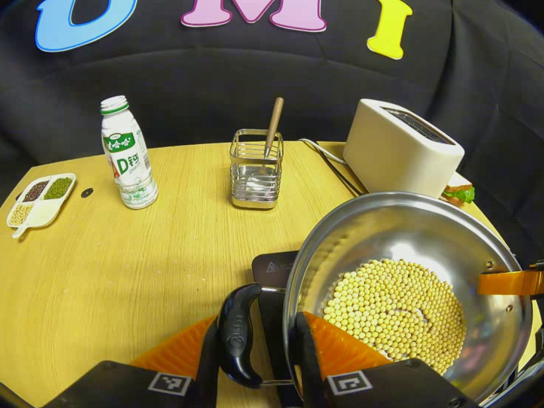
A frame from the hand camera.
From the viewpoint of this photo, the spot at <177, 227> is 33 cm away.
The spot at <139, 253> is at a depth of 28 cm.
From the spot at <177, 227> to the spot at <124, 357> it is 22 cm.
